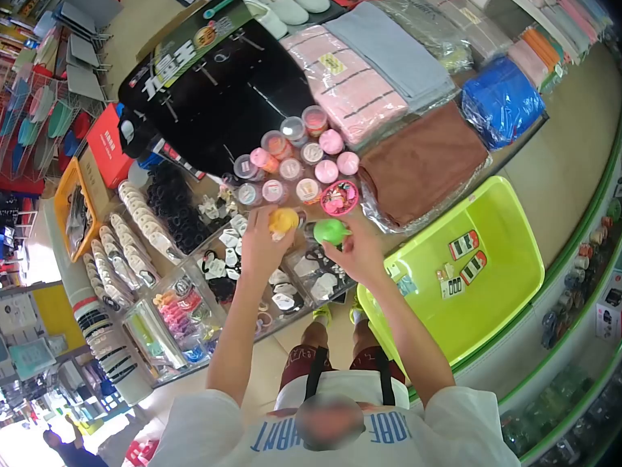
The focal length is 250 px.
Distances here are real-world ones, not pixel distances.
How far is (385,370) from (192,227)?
2.121 feet

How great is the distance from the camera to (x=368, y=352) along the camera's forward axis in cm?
74.0

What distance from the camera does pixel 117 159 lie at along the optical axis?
0.632 m

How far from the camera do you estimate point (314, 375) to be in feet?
1.809

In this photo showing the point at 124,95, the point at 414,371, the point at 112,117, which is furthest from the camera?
the point at 112,117

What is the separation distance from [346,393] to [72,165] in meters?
1.297

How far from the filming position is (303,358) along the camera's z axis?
657 millimetres

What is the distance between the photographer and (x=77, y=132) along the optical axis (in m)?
1.505

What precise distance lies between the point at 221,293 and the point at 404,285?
24.53 inches

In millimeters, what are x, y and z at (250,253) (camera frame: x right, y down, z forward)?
(-103, 35, 418)

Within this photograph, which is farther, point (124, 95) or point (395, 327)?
point (124, 95)

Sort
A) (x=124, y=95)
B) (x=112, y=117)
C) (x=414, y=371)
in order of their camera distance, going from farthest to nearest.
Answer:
(x=112, y=117) → (x=124, y=95) → (x=414, y=371)

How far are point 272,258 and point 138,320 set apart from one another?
70.6cm

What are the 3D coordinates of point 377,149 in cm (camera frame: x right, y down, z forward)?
(16.6, -20.4, 57.2)

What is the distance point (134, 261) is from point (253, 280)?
0.564 meters

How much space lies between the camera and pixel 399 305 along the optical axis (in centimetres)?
40.2

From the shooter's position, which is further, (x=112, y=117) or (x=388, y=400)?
(x=112, y=117)

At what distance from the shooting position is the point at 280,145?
1.856ft

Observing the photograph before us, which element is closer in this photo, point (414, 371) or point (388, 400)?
point (414, 371)

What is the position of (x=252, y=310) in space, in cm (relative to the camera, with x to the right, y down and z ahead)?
(-9.6, 12.9, 39.6)

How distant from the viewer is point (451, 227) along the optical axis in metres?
1.079

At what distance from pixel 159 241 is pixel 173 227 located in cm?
7.6

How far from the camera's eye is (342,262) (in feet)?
1.437
